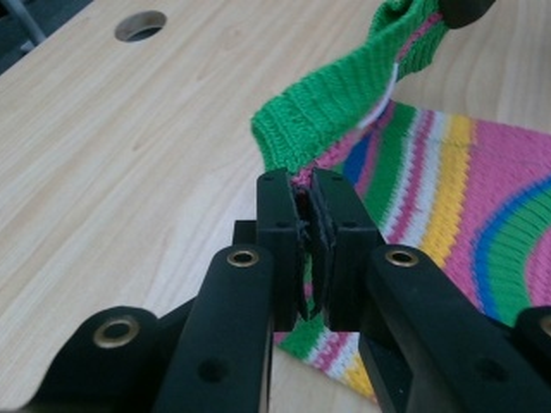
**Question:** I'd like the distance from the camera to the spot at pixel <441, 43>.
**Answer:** The spot at pixel <441, 43> appears at a camera distance of 27.0 centimeters.

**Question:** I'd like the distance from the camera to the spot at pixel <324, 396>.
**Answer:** The spot at pixel <324, 396> appears at a camera distance of 15.6 centimeters.

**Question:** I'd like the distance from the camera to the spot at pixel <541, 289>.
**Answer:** The spot at pixel <541, 289> appears at a camera distance of 16.5 centimeters.

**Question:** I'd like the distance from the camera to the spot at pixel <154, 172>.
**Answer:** The spot at pixel <154, 172> appears at a camera distance of 24.0 centimeters.

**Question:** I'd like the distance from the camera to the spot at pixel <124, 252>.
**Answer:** The spot at pixel <124, 252> appears at a camera distance of 21.0 centimeters.

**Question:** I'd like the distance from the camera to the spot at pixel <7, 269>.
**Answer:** The spot at pixel <7, 269> appears at a camera distance of 21.4 centimeters.

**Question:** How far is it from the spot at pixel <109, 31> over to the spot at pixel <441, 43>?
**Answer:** Taking depth into account, the spot at pixel <109, 31> and the spot at pixel <441, 43> are 28.9 centimeters apart.

